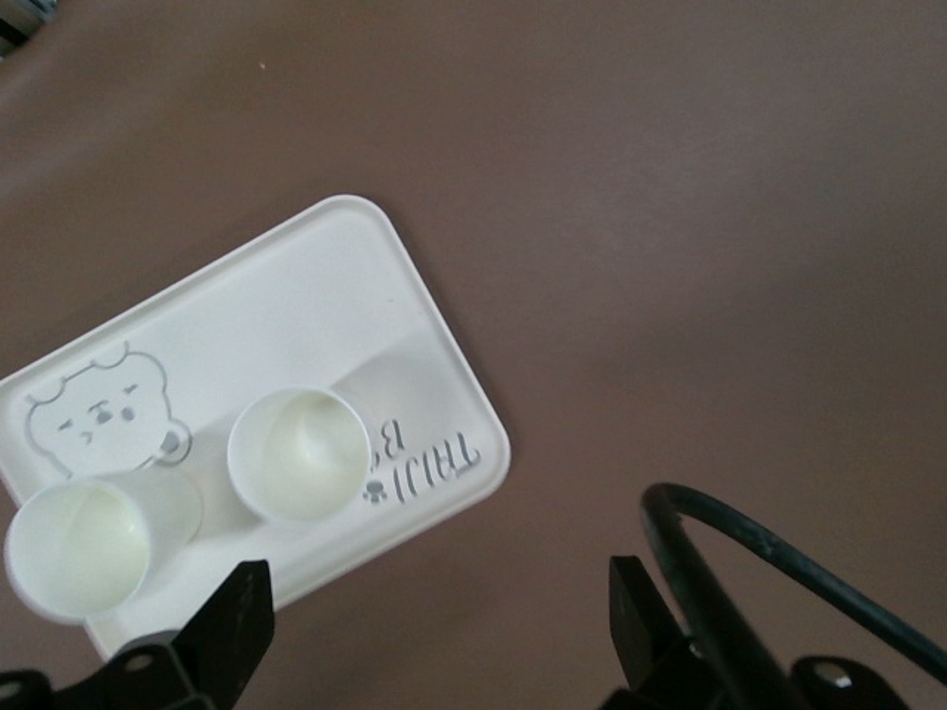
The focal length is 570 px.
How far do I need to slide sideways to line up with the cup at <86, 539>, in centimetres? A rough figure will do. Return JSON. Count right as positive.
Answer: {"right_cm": -22}
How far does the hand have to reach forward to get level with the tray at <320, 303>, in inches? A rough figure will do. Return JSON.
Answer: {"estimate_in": 9}
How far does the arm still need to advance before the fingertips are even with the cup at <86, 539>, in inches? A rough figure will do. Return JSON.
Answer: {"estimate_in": 7}
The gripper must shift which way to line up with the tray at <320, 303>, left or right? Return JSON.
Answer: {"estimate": "left"}
